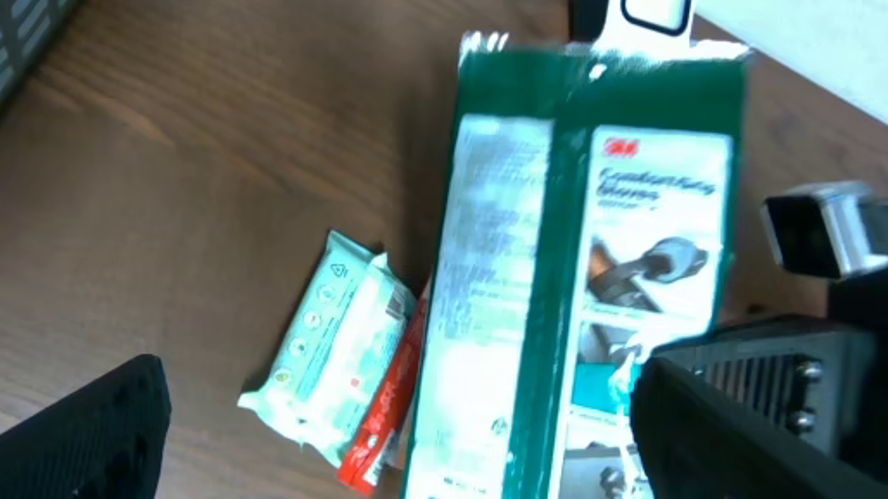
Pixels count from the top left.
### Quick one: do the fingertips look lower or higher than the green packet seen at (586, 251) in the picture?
lower

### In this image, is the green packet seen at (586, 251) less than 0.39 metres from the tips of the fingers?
yes

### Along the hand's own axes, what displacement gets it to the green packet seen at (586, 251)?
0.090 metres right; 0.070 metres down; 0.153 metres forward

